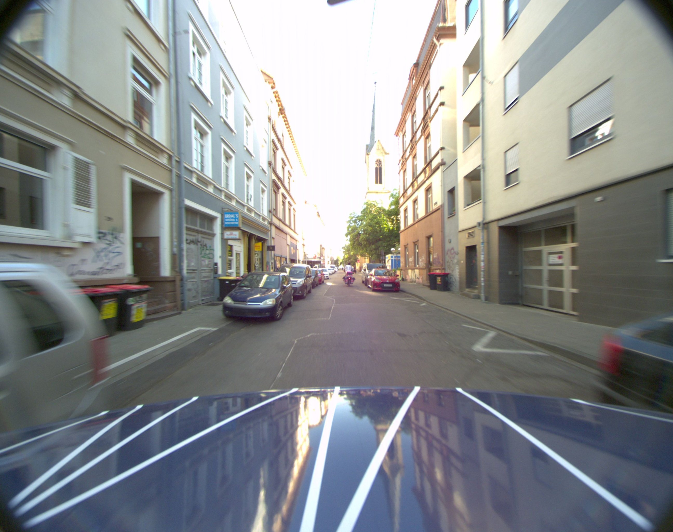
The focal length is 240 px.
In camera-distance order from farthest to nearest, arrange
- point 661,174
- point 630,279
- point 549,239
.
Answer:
point 549,239, point 630,279, point 661,174

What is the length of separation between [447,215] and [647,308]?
32.3 ft

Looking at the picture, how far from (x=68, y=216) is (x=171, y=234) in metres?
2.79

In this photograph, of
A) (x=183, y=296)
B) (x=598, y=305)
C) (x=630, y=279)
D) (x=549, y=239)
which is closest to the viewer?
(x=630, y=279)

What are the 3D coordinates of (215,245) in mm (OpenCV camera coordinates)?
(-5471, -1038, 10576)

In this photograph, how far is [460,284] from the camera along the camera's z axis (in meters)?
12.3

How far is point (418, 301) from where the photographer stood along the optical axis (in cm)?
1168

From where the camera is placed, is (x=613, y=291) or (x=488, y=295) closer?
(x=613, y=291)

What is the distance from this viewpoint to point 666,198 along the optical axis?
4.52 meters

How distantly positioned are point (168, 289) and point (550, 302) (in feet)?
45.4

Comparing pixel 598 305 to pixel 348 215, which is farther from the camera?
pixel 348 215

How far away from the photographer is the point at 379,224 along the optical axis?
3566cm

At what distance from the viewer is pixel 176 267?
7957 mm

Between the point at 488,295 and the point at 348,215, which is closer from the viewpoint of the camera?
the point at 488,295

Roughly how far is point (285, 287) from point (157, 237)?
4.25 m

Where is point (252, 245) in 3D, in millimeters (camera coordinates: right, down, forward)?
(-5345, -1473, 14804)

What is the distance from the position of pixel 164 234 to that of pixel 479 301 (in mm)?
12498

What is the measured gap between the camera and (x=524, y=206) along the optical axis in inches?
315

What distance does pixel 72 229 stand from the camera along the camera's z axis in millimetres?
4889

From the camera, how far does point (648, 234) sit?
4.76m

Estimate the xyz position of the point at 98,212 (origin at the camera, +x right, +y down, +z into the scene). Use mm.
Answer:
(-5533, -1300, 5456)

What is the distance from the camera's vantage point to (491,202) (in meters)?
9.69

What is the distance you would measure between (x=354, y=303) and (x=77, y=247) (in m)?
8.57
